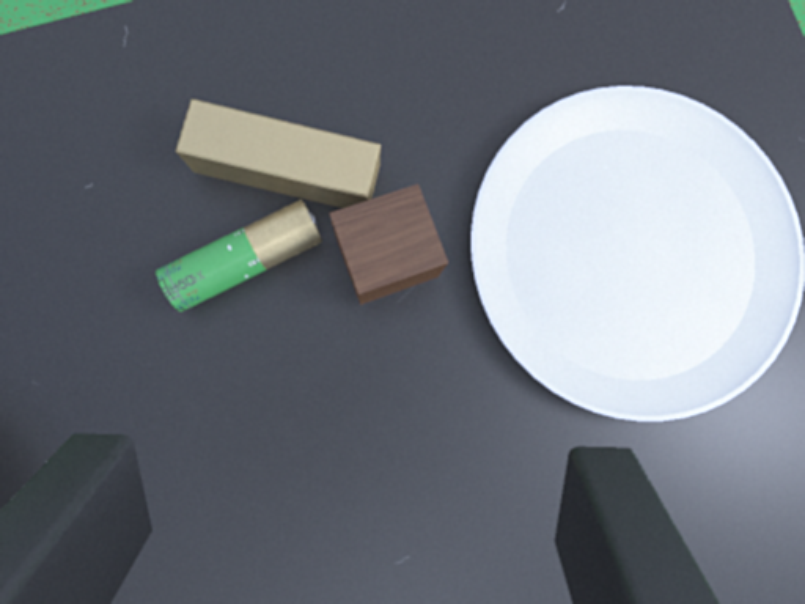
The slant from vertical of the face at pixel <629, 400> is 62°.
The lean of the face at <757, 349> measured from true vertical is 60°.
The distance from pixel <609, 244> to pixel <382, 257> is 115 millimetres.
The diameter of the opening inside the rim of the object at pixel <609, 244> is 155 millimetres.
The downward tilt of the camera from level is 82°.
